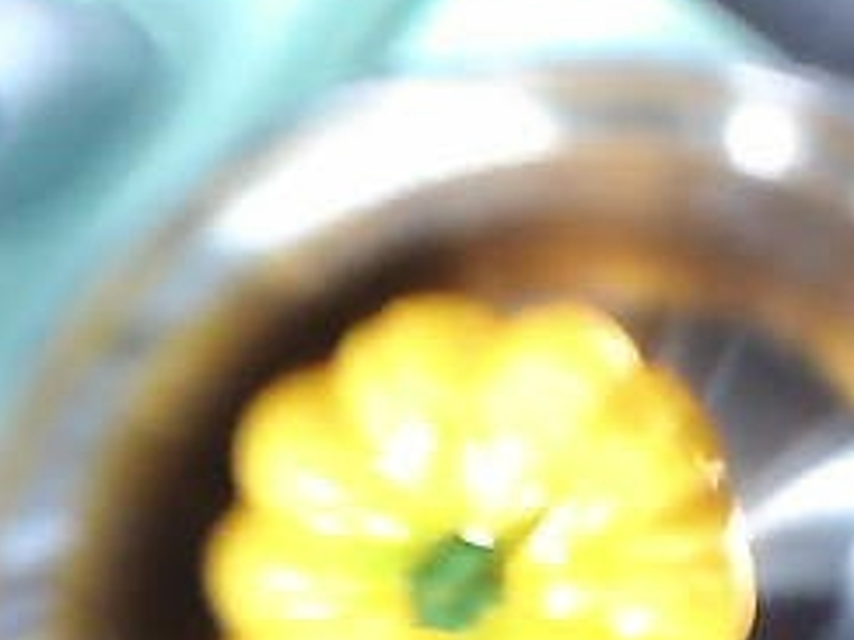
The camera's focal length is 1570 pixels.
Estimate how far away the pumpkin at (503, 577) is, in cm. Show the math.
True span ≈ 7.7 cm
Edges: (207, 556), (755, 596)
Apparent span = √((755 - 207)² + (596 - 556)²) = 549 px
Distance = focal length × true span / apparent span = 1570 × 7.7 / 549 = 22.0 cm
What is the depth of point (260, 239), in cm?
18.4
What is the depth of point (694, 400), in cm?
22.2
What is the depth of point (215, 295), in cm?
18.9
